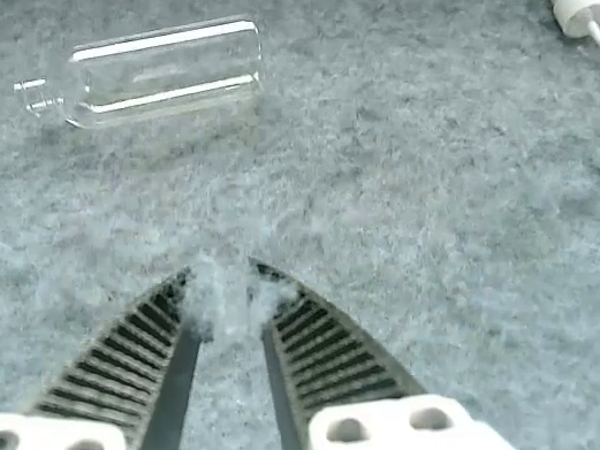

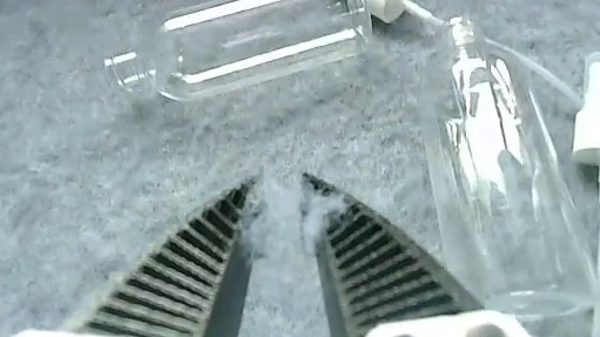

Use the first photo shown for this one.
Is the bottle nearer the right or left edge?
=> left
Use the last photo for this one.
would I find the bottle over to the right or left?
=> right
